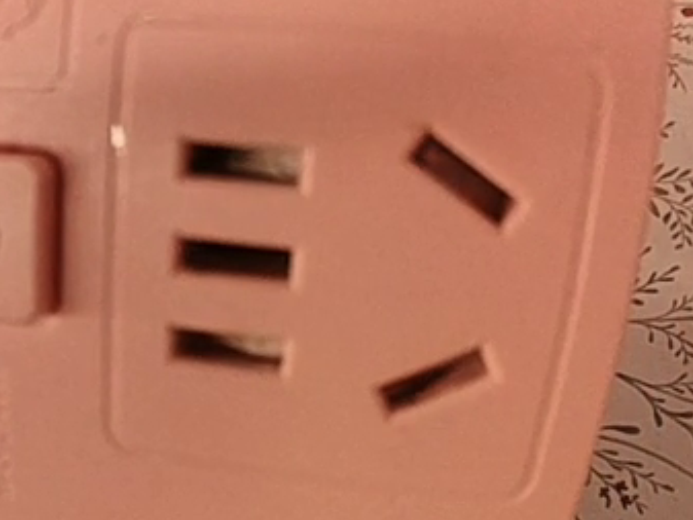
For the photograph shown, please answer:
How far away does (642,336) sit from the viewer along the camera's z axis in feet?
0.780

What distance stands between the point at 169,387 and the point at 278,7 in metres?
0.026

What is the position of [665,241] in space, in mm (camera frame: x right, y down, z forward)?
(120, -7, 246)

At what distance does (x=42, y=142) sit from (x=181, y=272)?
0.013m

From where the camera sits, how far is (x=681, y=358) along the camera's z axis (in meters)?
0.225

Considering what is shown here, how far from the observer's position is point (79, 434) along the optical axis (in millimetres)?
47

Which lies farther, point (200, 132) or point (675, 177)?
point (675, 177)

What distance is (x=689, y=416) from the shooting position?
0.703 ft

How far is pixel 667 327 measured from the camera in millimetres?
233

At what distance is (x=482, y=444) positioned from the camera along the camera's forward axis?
47 mm

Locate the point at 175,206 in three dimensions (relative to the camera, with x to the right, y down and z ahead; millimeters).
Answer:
(-11, -3, 43)

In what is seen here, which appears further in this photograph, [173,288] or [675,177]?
[675,177]

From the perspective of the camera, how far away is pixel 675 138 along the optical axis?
0.260 metres

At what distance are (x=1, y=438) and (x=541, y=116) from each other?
0.044 metres

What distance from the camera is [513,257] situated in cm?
4.4

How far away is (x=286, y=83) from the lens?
4.1cm

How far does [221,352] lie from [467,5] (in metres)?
0.028

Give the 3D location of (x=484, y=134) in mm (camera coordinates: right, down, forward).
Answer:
(9, -8, 42)

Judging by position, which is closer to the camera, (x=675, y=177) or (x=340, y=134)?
(x=340, y=134)

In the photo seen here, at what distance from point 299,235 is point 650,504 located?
21.2 centimetres
